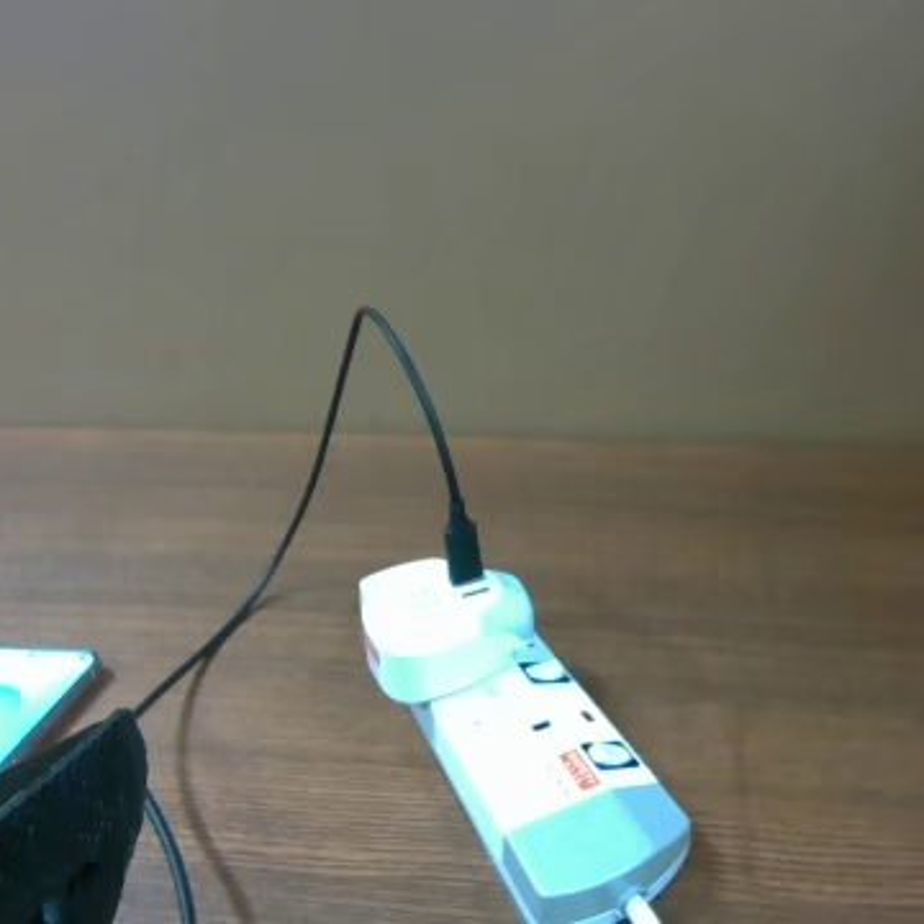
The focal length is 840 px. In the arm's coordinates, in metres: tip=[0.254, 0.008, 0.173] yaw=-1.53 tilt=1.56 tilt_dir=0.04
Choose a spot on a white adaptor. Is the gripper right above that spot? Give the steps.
White adaptor: pixel (581, 820)
Going straight down, the gripper lands: below the picture
Error right in the picture ≈ 0.012 m
Error up in the picture ≈ 0.134 m
Picture right, in the arm's axes = (cos(yaw), sin(yaw)) = (cos(-1.53), sin(-1.53)) = (0.041, -0.999)
Picture up, in the arm's axes = (-sin(yaw), cos(yaw)) = (0.999, 0.041)
Move = error right × picture right + error up × picture up = 0.012 × (0.041, -0.999) + 0.134 × (0.999, 0.041) = (0.134, -0.006) m
Target = tip + move = (0.254, 0.008) + (0.134, -0.006) = (0.388, 0.002) m
Distance to move = √(0.134² + (-0.006)²) = 0.134 m
Lined up (within 0.02 m)? 0.134 ≥ 0.02, so no
